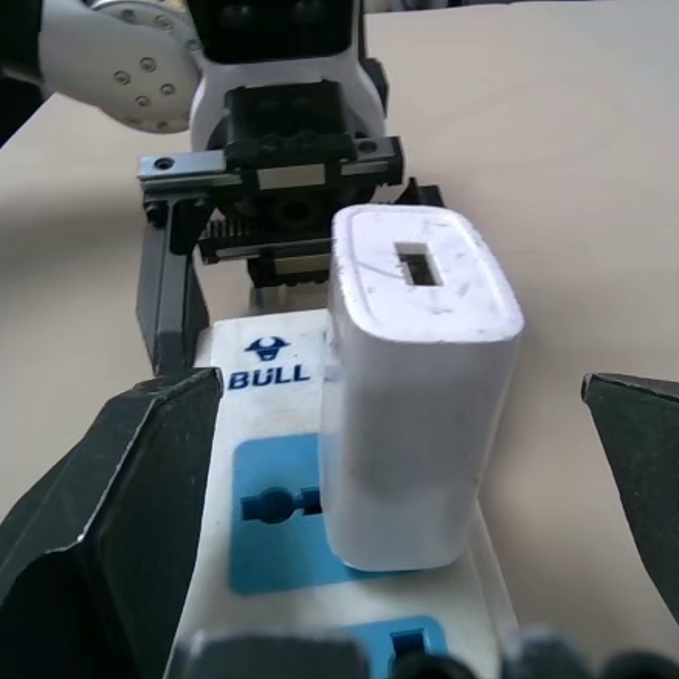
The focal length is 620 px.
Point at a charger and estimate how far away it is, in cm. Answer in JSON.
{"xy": [416, 361], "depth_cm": 7.7}
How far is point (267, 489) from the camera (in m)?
0.12
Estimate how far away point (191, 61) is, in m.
0.23
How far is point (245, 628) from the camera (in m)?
0.09
